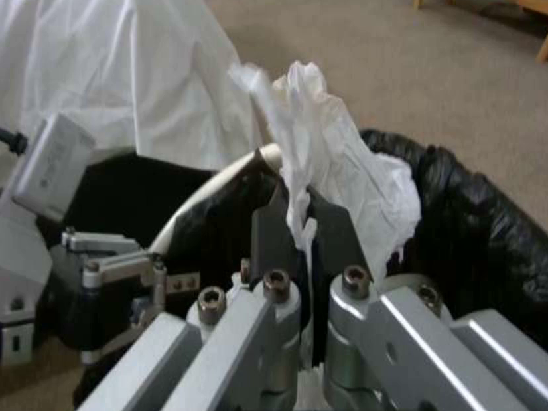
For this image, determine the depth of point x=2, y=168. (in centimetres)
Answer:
approximately 43.2cm
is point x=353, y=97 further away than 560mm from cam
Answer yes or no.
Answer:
yes
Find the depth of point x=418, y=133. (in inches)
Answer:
approximately 41.1in
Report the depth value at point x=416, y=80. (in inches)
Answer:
approximately 50.1in
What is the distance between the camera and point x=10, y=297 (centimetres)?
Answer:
approximately 17.8cm
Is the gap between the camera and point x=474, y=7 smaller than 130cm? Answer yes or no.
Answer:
no
